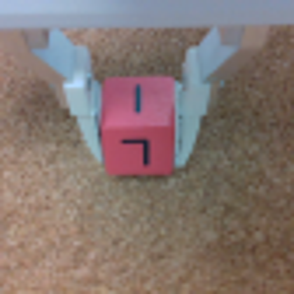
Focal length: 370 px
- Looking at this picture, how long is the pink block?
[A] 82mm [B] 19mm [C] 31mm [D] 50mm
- D
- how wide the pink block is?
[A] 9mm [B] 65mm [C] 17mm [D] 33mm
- D
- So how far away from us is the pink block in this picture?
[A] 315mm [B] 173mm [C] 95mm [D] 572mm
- B
